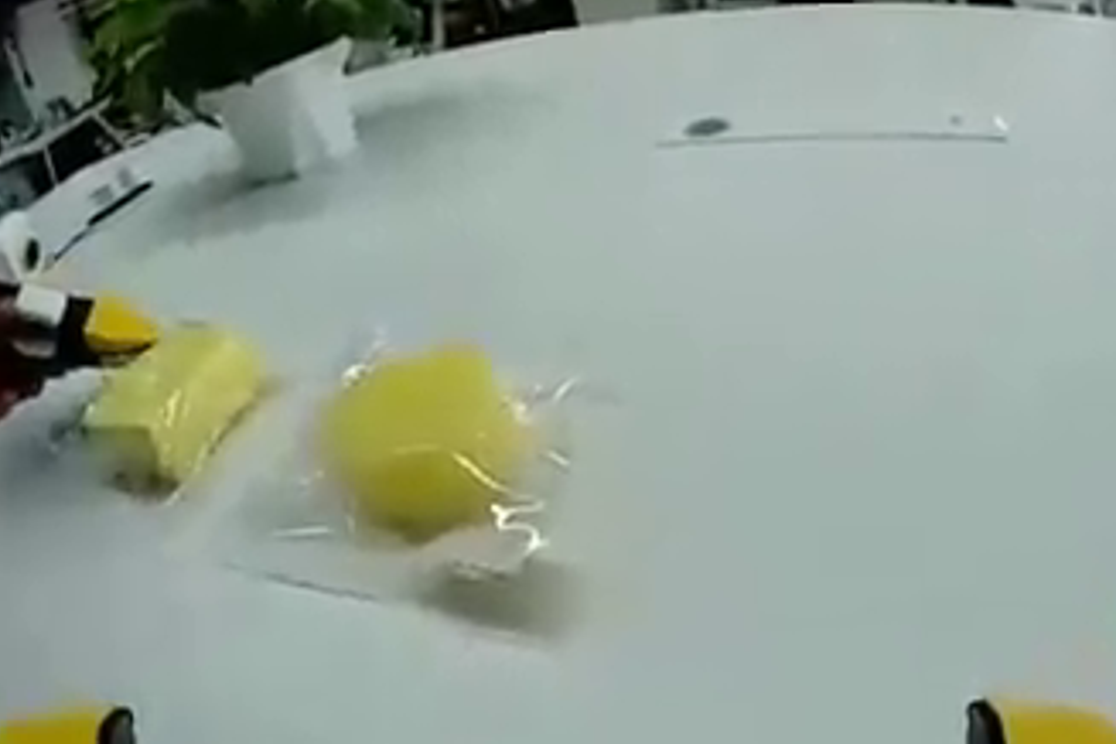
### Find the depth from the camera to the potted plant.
about 0.611 m

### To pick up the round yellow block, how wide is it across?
about 0.074 m

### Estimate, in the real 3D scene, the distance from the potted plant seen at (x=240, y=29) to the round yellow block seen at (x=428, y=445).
about 0.588 m

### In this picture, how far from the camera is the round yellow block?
about 0.265 m

